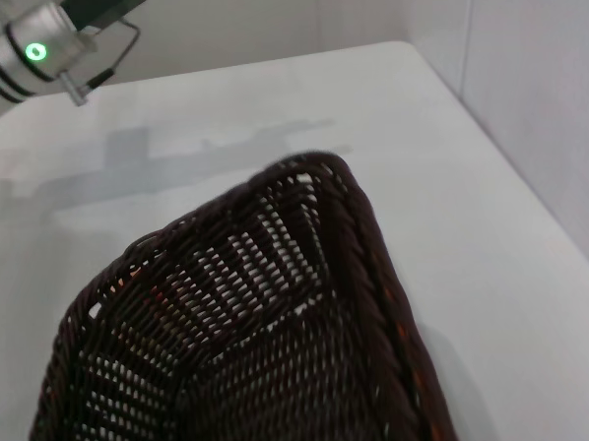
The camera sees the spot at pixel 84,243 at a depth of 56.0 cm.
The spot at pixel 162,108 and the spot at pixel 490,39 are 39.2 cm apart.
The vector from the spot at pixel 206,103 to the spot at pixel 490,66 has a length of 34.1 cm.
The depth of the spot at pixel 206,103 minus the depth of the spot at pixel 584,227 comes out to 27.1 cm.
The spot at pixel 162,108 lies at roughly 74.9 cm from the camera.
